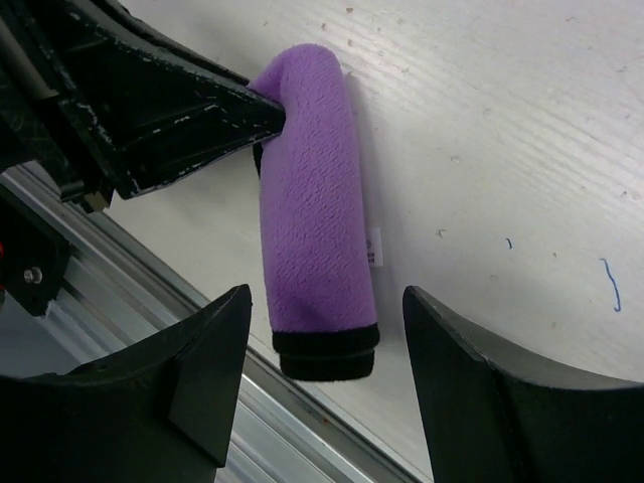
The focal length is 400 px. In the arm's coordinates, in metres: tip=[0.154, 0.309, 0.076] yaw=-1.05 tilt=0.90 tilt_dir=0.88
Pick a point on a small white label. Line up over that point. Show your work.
Small white label: at (374, 242)
Where the gripper would land: (351, 285)
Error right in the image ≈ -0.003 m
Error up in the image ≈ 0.018 m
Image right, in the arm's axes = (cos(yaw), sin(yaw)) = (cos(-1.05), sin(-1.05)) = (0.498, -0.867)
Image up, in the arm's axes = (-sin(yaw), cos(yaw)) = (0.867, 0.498)
Move = error right × image right + error up × image up = -0.003 × (0.498, -0.867) + 0.018 × (0.867, 0.498) = (0.014, 0.012) m
Goal = tip + move = (0.154, 0.309) + (0.014, 0.012) = (0.168, 0.321) m
Distance to move = √(0.014² + 0.012²) = 0.018 m
Lined up before moving (within 0.02 m)? 0.018 < 0.02, so yes
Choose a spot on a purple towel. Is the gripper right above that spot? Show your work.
Purple towel: at (314, 242)
Where the gripper would land: (351, 285)
Error right in the image ≈ -0.015 m
Error up in the image ≈ 0.019 m
Image right, in the arm's axes = (cos(yaw), sin(yaw)) = (cos(-1.05), sin(-1.05)) = (0.498, -0.867)
Image up, in the arm's axes = (-sin(yaw), cos(yaw)) = (0.867, 0.498)
Move = error right × image right + error up × image up = -0.015 × (0.498, -0.867) + 0.019 × (0.867, 0.498) = (0.009, 0.022) m
Goal = tip + move = (0.154, 0.309) + (0.009, 0.022) = (0.163, 0.331) m
Distance to move = √(0.009² + 0.022²) = 0.024 m
Lined up (within 0.02 m)? 0.024 ≥ 0.02, so no
